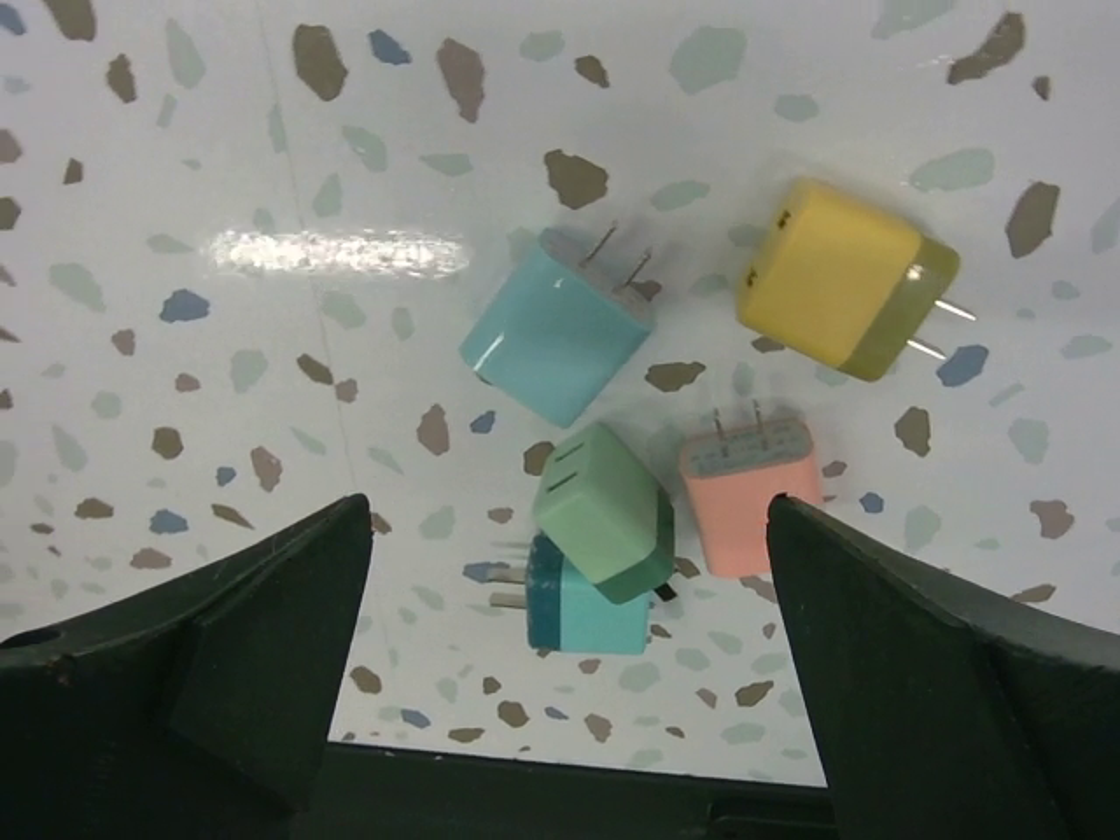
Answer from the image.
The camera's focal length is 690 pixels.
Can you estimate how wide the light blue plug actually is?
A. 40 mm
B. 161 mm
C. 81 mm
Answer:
A. 40 mm
